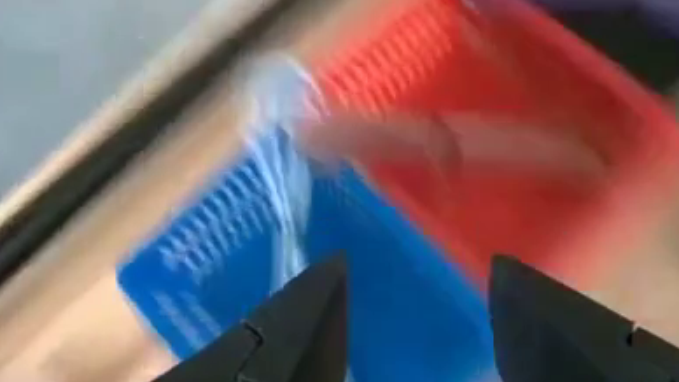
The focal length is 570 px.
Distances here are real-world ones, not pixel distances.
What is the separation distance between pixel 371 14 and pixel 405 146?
0.124m

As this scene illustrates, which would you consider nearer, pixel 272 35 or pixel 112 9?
pixel 272 35

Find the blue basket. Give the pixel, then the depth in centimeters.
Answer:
(228, 282), 28.8 centimeters

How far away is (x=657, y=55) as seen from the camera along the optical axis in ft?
0.962

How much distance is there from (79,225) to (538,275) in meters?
0.315

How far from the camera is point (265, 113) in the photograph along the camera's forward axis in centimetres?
27.0

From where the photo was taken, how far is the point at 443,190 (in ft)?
0.898

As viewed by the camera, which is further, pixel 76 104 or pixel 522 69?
pixel 76 104

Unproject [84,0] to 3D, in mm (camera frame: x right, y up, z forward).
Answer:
(-639, 478, 1453)

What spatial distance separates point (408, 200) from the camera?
25.7cm

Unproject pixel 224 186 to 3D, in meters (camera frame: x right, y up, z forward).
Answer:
(-0.055, 0.002, 0.278)

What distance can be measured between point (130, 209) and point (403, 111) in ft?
0.558

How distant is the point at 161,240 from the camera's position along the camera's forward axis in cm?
27.5

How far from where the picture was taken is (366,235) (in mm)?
264

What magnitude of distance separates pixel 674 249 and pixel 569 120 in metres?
0.085

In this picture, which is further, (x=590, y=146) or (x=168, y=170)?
(x=168, y=170)

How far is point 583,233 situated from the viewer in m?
0.257

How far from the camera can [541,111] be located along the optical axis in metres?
0.300
